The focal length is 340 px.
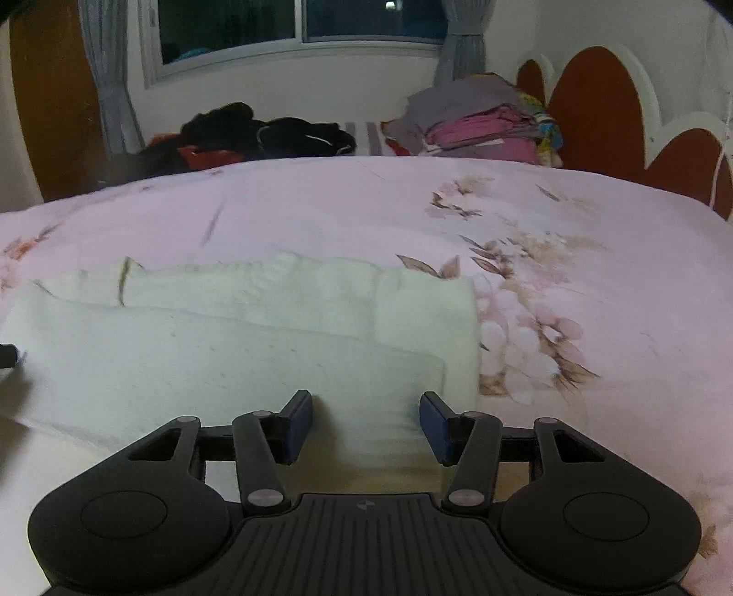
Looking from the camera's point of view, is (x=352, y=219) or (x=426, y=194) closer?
(x=352, y=219)

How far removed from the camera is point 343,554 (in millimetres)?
43

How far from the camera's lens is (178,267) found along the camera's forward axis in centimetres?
25.0

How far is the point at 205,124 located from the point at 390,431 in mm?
1446

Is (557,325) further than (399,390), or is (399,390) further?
(557,325)

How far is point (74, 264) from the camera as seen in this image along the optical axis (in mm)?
261

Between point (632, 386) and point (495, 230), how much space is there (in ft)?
0.599

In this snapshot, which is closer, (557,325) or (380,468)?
(380,468)

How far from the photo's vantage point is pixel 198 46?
125.7 cm

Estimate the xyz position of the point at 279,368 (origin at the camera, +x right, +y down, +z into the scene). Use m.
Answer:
(-0.045, 0.027, 0.177)

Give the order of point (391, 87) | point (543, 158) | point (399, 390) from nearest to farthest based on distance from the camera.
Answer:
point (399, 390)
point (543, 158)
point (391, 87)

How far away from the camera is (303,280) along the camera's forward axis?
0.234m

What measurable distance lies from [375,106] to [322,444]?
1.823 meters

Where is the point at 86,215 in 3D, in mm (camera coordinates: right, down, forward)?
(-376, -138, 334)

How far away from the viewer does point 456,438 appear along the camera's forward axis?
0.308 feet

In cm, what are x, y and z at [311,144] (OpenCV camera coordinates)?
(-17.8, -58.7, 105.3)

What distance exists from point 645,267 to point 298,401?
0.349 metres

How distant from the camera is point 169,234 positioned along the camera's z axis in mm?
287

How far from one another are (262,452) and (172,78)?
2.092 metres

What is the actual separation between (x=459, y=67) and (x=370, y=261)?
1.696 meters

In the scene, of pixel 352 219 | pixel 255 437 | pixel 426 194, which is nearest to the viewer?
pixel 255 437

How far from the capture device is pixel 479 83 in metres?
1.163

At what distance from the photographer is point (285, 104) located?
1513 millimetres
